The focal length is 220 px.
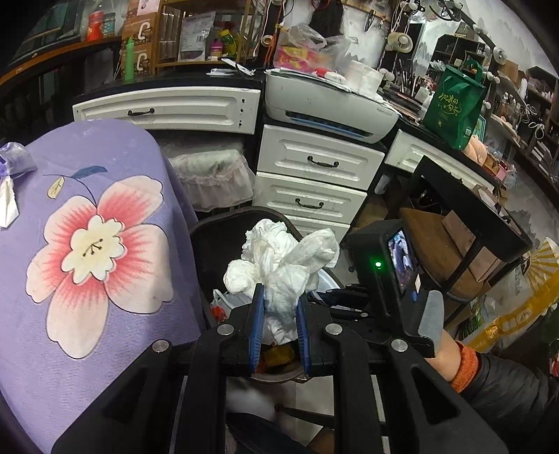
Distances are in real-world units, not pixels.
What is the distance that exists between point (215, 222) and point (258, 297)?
12.10 inches

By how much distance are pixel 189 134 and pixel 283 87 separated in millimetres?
429

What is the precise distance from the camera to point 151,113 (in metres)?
0.527

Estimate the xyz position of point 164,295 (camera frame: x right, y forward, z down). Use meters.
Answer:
(-0.073, 0.117, 0.039)

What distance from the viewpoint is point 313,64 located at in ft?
1.640

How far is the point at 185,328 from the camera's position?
5.06 inches

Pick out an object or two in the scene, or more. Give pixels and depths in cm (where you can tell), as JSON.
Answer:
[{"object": "white scrap", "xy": [9, 204]}, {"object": "lace-covered basket", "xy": [210, 178]}, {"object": "printer", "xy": [332, 108], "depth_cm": 52.0}, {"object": "pink flower", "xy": [94, 251]}, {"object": "dark bin", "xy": [210, 241], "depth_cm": 40.2}]

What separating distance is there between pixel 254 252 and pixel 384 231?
0.096 meters

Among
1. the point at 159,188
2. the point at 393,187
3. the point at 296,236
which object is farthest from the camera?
the point at 393,187

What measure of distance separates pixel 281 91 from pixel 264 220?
0.502m

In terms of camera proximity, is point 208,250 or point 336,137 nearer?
point 208,250

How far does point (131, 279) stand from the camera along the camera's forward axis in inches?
4.33

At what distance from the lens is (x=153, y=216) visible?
148 mm

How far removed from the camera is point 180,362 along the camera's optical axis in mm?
63

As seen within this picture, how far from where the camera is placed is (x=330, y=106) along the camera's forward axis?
51.5 cm

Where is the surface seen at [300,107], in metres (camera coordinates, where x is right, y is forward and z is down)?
(0.060, 0.530, -0.361)

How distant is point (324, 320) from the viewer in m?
0.087

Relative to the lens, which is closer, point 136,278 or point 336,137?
point 136,278
